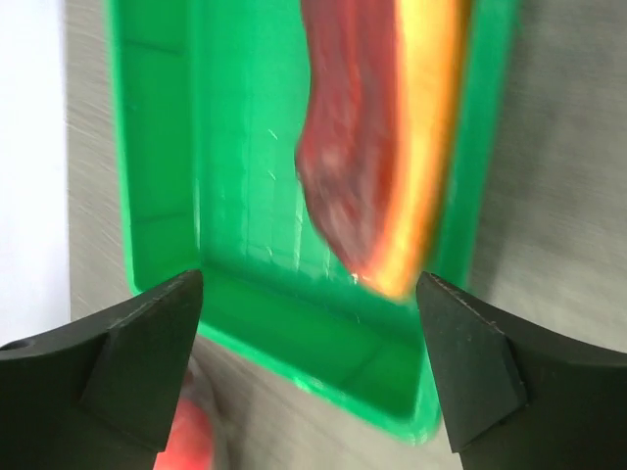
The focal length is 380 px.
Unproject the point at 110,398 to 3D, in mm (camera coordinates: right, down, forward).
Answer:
(-45, 36, 84)

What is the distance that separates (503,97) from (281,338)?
17.7 centimetres

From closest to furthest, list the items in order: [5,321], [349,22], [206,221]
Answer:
[349,22]
[206,221]
[5,321]

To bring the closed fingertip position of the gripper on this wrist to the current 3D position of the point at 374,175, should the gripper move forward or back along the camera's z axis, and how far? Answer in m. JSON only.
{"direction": "forward", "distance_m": 0.037}

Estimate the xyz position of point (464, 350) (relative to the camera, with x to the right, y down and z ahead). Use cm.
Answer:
(4.0, 3.1, 10.3)

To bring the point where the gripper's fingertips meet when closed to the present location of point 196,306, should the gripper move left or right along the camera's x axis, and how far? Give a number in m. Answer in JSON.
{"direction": "left", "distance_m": 0.041}

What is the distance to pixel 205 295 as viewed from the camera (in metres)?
0.283

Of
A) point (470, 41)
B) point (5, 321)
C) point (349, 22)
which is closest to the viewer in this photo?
point (470, 41)

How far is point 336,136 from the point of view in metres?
0.197

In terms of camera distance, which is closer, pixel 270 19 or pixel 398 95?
pixel 398 95

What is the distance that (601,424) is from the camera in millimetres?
57

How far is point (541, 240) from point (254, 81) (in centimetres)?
19.9

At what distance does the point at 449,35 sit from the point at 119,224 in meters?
0.374

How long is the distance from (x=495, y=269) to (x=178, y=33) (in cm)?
26.2

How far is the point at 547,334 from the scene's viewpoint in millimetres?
86

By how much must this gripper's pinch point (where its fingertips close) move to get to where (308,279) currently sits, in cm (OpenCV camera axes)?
(-0.2, 1.3, 11.7)

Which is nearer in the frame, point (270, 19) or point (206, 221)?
point (270, 19)

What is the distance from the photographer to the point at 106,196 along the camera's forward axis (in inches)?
16.24

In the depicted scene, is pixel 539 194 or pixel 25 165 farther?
pixel 25 165

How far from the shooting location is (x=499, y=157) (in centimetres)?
18.5

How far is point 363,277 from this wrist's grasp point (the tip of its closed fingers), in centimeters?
6.3

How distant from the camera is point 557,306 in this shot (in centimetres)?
18.3

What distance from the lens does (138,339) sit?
0.097m

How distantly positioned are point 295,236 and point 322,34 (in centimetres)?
12.9

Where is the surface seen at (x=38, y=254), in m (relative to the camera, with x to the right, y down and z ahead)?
(-0.388, 0.027, 0.533)

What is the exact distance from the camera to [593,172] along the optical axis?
0.542ft

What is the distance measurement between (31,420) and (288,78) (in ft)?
0.735
